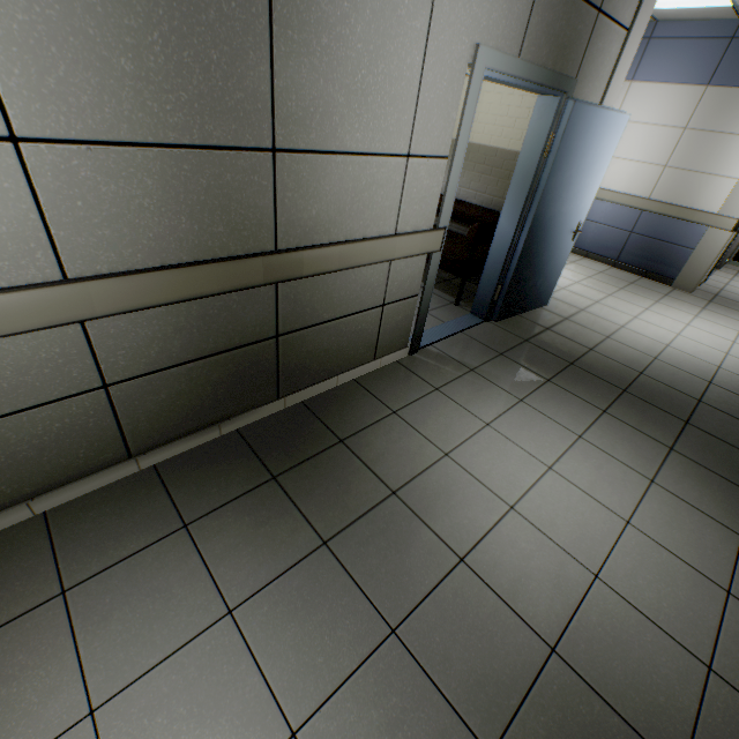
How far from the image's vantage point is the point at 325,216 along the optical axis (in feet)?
6.83

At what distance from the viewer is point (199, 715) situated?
132cm

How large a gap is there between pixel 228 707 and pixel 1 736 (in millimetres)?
712

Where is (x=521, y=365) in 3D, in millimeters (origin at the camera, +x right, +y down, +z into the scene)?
(1446, -38, 3520)

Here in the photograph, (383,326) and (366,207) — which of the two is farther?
(383,326)

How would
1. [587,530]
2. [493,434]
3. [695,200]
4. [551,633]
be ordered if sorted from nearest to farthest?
[551,633]
[587,530]
[493,434]
[695,200]

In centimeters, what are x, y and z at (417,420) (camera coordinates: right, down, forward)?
(35, 38, 271)

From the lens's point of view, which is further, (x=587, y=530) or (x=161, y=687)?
(x=587, y=530)

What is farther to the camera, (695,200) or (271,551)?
(695,200)

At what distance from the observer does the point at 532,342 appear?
393 centimetres

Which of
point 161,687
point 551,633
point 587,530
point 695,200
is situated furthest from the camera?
point 695,200

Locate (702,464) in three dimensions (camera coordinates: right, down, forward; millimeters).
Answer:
(2439, 697, 2705)

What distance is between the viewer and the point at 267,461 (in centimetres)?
225

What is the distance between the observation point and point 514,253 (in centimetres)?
374

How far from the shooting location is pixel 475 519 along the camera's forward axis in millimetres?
2104

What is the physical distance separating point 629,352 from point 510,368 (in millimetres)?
1615

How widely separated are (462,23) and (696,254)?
19.4 ft

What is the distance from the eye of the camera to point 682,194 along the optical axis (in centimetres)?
568

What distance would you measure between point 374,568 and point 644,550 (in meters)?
1.55

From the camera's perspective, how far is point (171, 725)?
1.29 metres

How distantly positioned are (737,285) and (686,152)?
9.19ft

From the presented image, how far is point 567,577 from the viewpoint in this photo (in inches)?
74.5

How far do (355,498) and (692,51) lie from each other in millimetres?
7543
